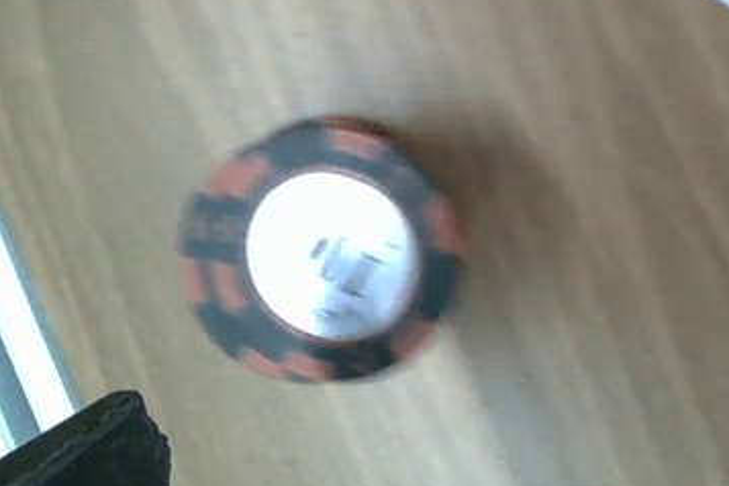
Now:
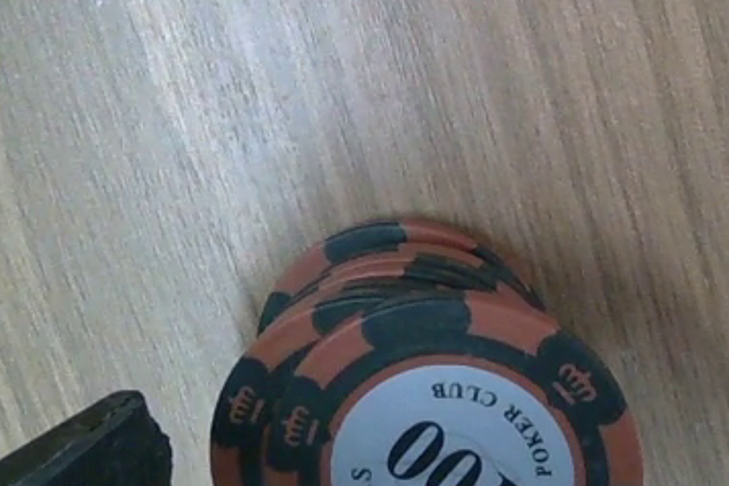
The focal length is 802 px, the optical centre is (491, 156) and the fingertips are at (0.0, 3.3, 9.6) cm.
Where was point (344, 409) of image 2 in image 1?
[253, 211]
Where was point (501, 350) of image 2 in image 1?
[356, 161]
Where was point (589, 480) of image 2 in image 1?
[423, 250]
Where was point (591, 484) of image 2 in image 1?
[425, 253]
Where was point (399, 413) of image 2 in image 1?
[292, 212]
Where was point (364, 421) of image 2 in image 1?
[268, 219]
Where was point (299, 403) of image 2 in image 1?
[226, 212]
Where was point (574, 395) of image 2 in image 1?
[408, 190]
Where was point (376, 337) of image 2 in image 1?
[267, 158]
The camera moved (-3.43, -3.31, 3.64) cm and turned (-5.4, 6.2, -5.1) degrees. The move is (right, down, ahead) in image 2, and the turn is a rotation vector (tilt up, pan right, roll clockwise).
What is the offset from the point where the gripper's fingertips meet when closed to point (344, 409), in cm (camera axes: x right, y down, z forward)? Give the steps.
Same point in image 1: (253, 211)
Lens distortion: small
Corrected for the turn = (253, 211) rotated by (5.4, -6.2, 5.1) degrees = (155, 110)
Shift in y = 110 - 409 = -299 px
Pixels from centre = 110 - 156 = -46 px
Depth = (focal length * move down - pixels from centre * move ahead) / shift = (802 * (-3.31) - (-46) * 3.64) / (-299) = (-2654.62 - (-167.44)) / (-299) = -2487.18 / (-299) = 8.3 cm
Right of the camera = (x - centre x) * depth / focal length = (344 - 491) * 8.3 / 802 = -1.5 cm
Down from the camera = (y - centre y) * depth / focal length = (409 - 156) * 8.3 / 802 = 2.6 cm
Offset = (right, down, depth) - fingertips = (-1.5, 2.6, 8.3) - (0.0, 3.3, 9.6) = (-1.5, -0.7, -1.3) cm
Between the fingers? maybe
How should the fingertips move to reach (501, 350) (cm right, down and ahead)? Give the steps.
Same point in image 1: (356, 161)
Lens distortion: small
Corrected for the turn = (356, 161) rotated by (5.4, -6.2, 5.1) degrees = (267, 68)
Shift in y = 68 - 350 = -282 px
Pixels from centre = 68 - 156 = -88 px
Depth = (focal length * move down - pixels from centre * move ahead) / shift = (802 * (-3.31) - (-88) * 3.64) / (-282) = (-2654.62 - (-320.32)) / (-282) = -2334.3 / (-282) = 8.3 cm
Right of the camera = (x - centre x) * depth / focal length = (501 - 491) * 8.3 / 802 = 0.1 cm
Down from the camera = (y - centre y) * depth / focal length = (350 - 156) * 8.3 / 802 = 2.0 cm
Offset = (right, down, depth) - fingertips = (0.1, 2.0, 8.3) - (0.0, 3.3, 9.6) = (0.1, -1.3, -1.3) cm
Between the fingers? maybe
